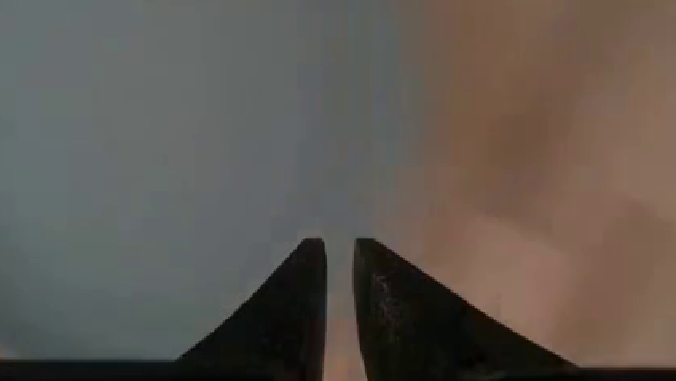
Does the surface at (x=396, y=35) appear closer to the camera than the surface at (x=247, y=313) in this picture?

no

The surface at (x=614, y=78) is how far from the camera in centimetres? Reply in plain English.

18.0 cm or so.

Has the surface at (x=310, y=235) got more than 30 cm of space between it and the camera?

no

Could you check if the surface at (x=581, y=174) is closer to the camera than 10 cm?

no

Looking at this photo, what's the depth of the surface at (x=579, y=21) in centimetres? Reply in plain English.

17.7 cm, roughly.

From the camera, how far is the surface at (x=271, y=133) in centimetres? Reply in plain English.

It's roughly 19.4 cm from the lens.

